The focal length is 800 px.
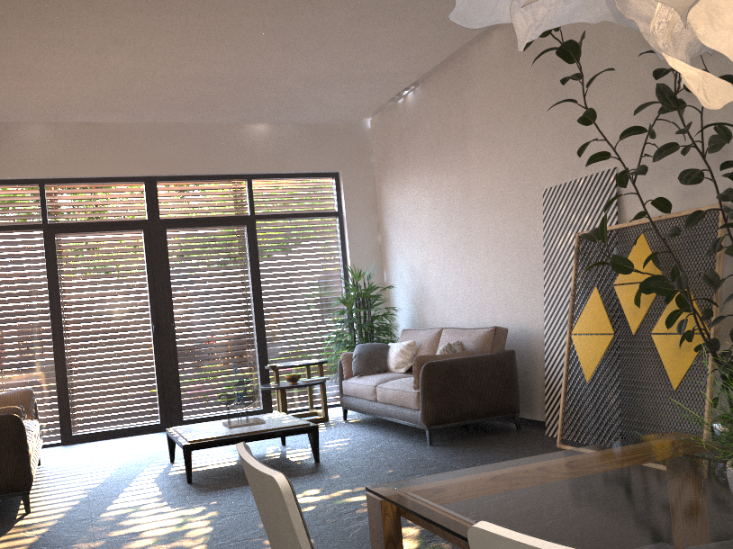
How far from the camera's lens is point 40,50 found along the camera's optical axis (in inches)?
252

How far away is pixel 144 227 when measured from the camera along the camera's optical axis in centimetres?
918

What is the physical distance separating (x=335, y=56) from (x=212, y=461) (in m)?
3.68

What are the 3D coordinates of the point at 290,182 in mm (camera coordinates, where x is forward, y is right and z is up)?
(9900, -934, 1135)

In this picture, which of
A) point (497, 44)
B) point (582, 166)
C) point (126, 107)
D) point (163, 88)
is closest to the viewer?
point (582, 166)

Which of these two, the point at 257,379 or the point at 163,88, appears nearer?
the point at 163,88

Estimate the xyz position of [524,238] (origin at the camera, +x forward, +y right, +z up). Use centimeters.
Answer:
(692, 138, 31)

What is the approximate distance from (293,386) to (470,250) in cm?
233

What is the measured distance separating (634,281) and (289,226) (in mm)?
5310

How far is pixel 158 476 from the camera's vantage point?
6.33 metres

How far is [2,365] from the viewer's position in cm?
864

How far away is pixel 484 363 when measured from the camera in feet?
21.9

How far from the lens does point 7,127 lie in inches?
342

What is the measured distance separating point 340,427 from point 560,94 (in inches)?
152

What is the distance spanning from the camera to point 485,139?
293 inches

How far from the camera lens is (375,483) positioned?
17.3 feet

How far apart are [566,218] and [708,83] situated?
494 centimetres

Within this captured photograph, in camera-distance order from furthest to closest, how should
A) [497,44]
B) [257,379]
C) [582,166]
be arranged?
[257,379] → [497,44] → [582,166]

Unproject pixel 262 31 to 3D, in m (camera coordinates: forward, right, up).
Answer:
(6.36, -0.82, 1.91)

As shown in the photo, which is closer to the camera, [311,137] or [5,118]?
[5,118]

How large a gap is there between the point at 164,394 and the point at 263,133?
3275 mm

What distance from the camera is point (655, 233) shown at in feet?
17.6

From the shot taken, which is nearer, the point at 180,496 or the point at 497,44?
the point at 180,496
